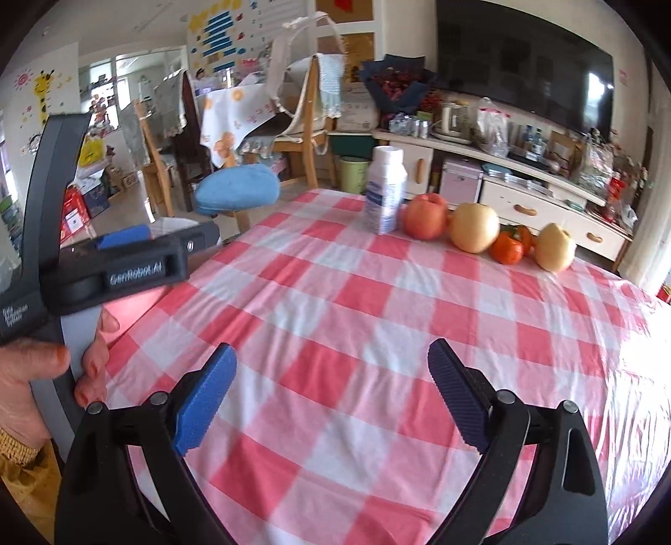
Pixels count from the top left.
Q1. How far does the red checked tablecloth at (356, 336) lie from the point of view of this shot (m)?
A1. Around 0.253 metres

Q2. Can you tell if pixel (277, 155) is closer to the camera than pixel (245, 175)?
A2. No

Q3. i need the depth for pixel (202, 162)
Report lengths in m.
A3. Around 1.256 metres

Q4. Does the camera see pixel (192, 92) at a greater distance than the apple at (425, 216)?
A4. Yes

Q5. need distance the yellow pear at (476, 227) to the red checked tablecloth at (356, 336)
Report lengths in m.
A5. Around 0.237 metres

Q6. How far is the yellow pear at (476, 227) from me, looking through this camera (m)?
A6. Around 0.325 metres

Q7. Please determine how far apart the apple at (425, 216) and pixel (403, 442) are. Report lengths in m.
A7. Around 0.301 metres

